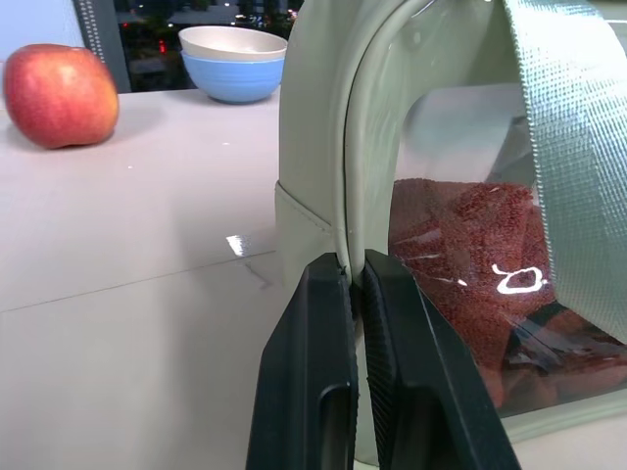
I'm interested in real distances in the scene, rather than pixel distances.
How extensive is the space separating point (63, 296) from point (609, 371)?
269mm

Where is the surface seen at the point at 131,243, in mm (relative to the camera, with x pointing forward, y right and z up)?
(245, -117, -5)

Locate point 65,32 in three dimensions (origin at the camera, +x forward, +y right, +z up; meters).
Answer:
(0.608, -0.399, 0.325)

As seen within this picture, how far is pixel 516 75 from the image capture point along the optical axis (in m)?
0.10

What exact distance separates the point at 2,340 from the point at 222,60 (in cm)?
36.6

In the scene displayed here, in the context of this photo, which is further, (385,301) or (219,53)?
(219,53)

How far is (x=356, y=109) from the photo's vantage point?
0.285ft

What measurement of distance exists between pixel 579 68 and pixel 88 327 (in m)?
0.21

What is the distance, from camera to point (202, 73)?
462 mm

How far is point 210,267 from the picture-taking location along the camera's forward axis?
0.749 feet

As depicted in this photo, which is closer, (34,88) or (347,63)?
(347,63)

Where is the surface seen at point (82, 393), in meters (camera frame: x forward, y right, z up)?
(0.155, -0.095, -0.064)

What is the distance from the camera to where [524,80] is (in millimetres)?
93

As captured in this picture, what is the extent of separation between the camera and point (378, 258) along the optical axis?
9.1 centimetres

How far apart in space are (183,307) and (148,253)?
5.7 centimetres

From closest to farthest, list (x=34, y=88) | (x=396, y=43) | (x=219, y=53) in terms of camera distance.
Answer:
(x=396, y=43)
(x=34, y=88)
(x=219, y=53)

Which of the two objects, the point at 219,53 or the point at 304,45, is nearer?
the point at 304,45

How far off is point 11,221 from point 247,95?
29.9 centimetres

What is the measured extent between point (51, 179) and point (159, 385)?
0.23m

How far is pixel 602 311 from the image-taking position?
0.352ft

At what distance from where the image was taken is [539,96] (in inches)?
3.68

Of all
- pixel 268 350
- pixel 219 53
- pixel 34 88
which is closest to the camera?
pixel 268 350

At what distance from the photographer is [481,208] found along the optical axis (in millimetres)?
151
